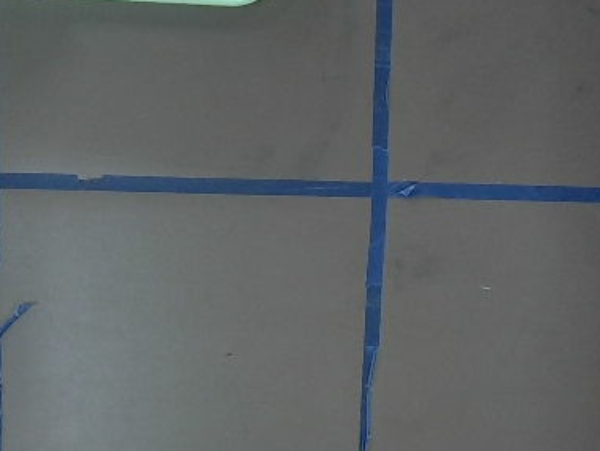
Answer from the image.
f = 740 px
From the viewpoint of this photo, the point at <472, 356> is 49 centimetres away.
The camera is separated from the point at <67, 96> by 46 centimetres.
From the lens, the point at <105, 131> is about 47 centimetres away.
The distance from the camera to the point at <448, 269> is 48 centimetres.
